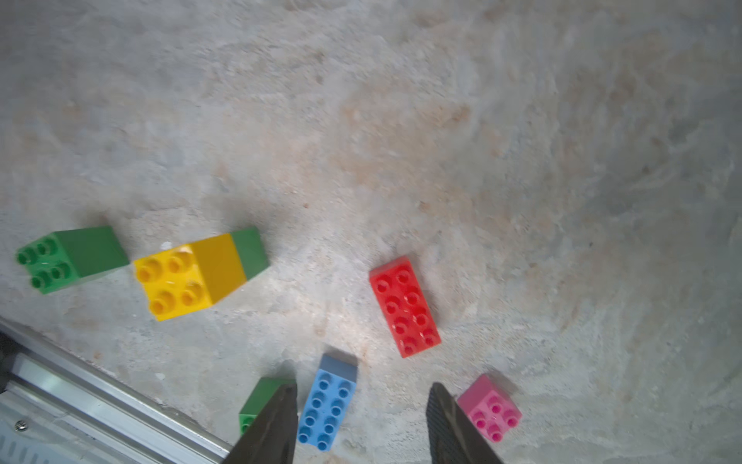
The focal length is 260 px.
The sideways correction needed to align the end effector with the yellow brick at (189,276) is 89 millimeters left.
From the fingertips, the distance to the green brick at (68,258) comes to 218 millimeters.
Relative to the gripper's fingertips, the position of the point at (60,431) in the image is lower.
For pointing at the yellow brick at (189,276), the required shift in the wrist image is up.
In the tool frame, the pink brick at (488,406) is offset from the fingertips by 97 millimeters right, 106 millimeters down and 65 millimeters forward.
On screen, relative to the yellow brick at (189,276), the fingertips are lower.
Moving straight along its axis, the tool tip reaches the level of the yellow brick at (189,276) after 49 millimeters.
